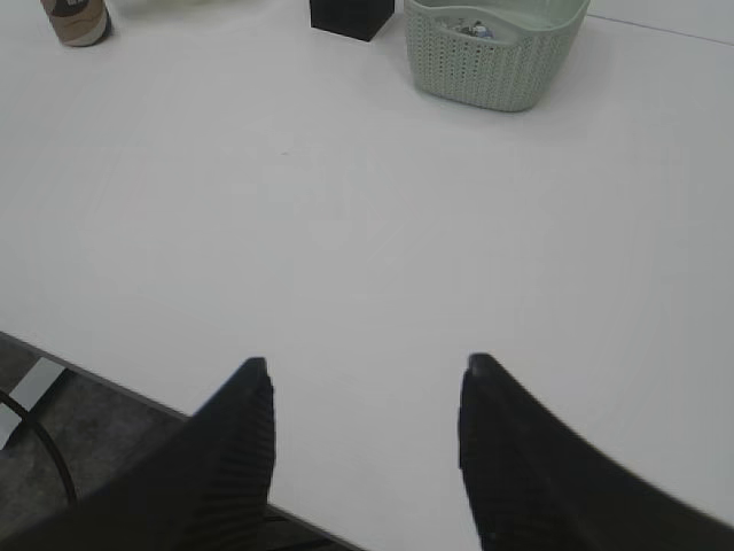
With respect to the gripper tips, the lateral displacement of the basket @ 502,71 is 5 in right.
The camera sees the basket at a depth of 19 in.
In the camera picture, the jaws need to travel toward the basket by going up.
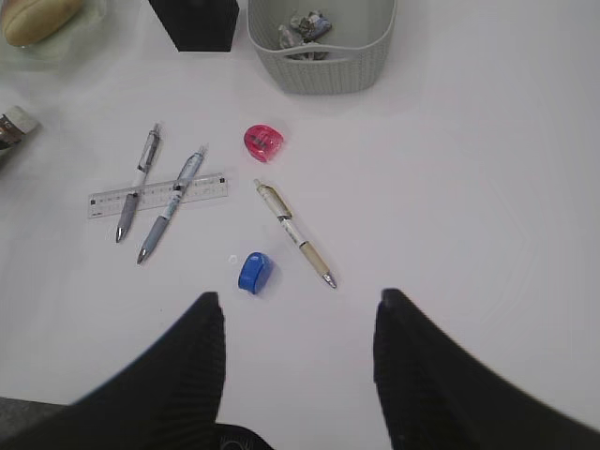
With respect to the gripper tips, the lateral displacement of the pen @ 267,192 is 1 in left.
The camera sees the blue sharpener at a depth of 17 in.
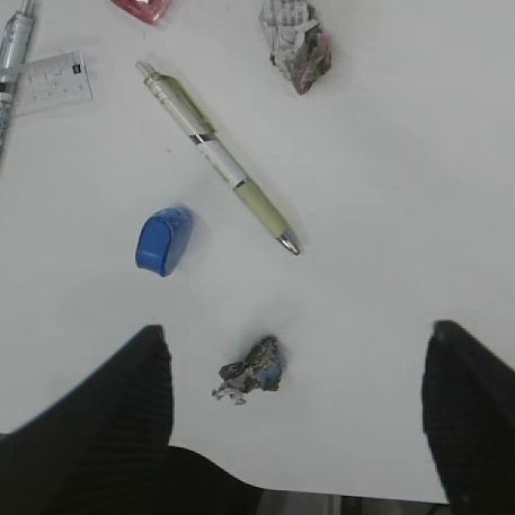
With respect to the gripper tips, the lateral displacement of the blue sharpener is 3 in left.
The camera sees the blue sharpener at a depth of 12 in.
